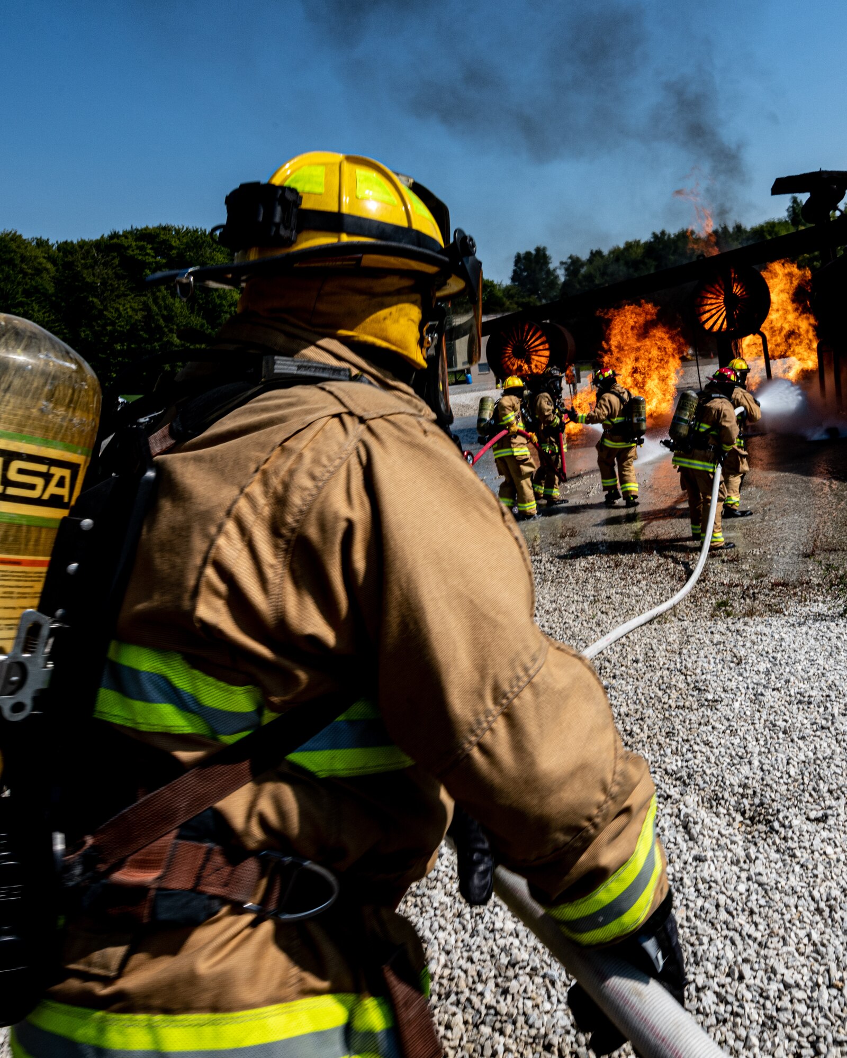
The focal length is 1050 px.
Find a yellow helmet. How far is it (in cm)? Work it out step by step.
Location: (351, 243)
Edge pixels: (227, 202), (481, 281)
Span in the image = √((481 - 227)² + (281 - 202)²) = 266 px
True span ≈ 31.6 cm
Depth = focal length · true span / span in the image = 1050 · 31.6 / 266 = 124.7 cm
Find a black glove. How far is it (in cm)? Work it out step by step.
Location: (472, 858)
Edge pixels: (457, 805), (481, 903)
Span in the image = √((481 - 457)² + (903 - 805)²) = 101 px
True span ≈ 12.2 cm
Depth = focal length · true span / span in the image = 1050 · 12.2 / 101 = 126.8 cm
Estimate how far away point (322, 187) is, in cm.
124.6
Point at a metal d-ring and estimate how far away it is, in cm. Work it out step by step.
Location: (294, 875)
Edge pixels: (242, 904), (335, 877)
Span in the image = √((335 - 242)² + (904 - 877)²) = 97 px
True span ≈ 9.2 cm
Depth = focal length · true span / span in the image = 1050 · 9.2 / 97 = 99.6 cm
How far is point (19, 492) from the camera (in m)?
0.959
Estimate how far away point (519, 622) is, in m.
0.950
